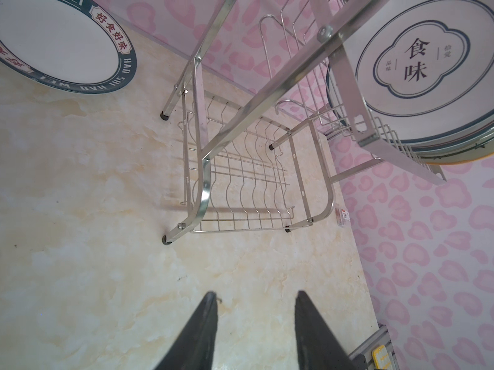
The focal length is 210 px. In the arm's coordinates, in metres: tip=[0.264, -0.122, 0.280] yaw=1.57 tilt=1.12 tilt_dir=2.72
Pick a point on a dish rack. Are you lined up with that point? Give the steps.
Dish rack: pixel (228, 202)
Where the gripper would land if it went straight down: (119, 307)
Gap right in the picture ~ 0.160 m
Gap up in the picture ~ 0.186 m
Picture right, in the arm's axes = (cos(yaw), sin(yaw)) = (cos(1.57), sin(1.57)) = (0.001, 1.000)
Picture up, in the arm's axes = (-sin(yaw), cos(yaw)) = (-1.000, 0.001)
Move = gap right * picture right + gap up * picture up = 0.160 * (0.001, 1.000) + 0.186 * (-1.000, 0.001) = (-0.186, 0.160) m
Target = tip + move = (0.264, -0.122) + (-0.186, 0.160) = (0.078, 0.038) m
Length of the move = sqrt((-0.186)**2 + 0.160**2) = 0.245 m
Lined up (within 0.02 m)? 0.245 >= 0.02, so no
